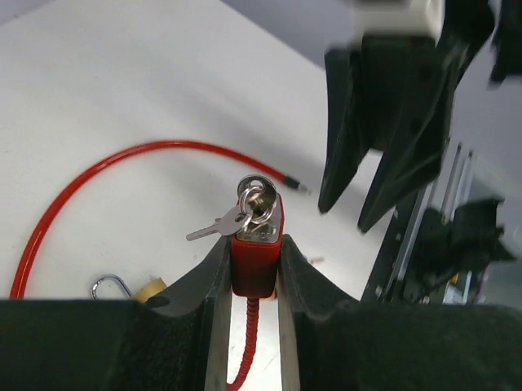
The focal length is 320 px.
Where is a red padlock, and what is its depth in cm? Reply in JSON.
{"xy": [256, 244], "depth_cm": 11.1}
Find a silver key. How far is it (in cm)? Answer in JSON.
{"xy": [225, 226], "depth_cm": 11.6}
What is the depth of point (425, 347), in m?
0.031
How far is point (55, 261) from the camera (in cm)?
37.7
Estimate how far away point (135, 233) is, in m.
0.419
